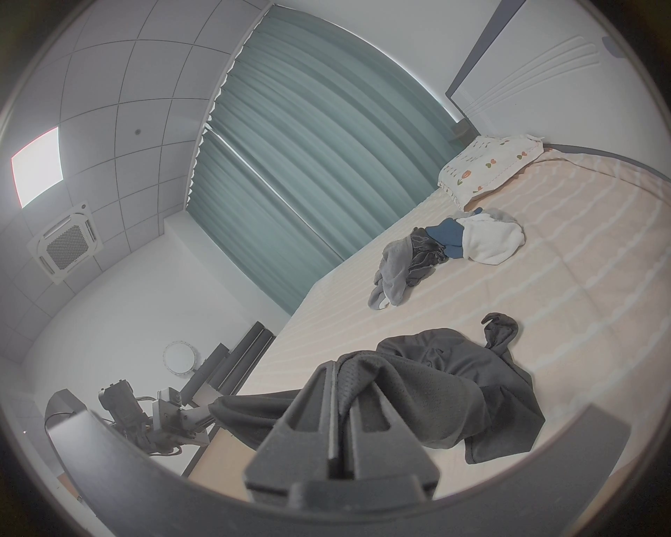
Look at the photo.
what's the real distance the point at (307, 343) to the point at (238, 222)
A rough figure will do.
2.2 meters

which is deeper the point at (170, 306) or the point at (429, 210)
the point at (170, 306)

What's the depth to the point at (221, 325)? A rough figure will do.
2.5 meters

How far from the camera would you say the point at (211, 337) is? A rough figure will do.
2.4 meters

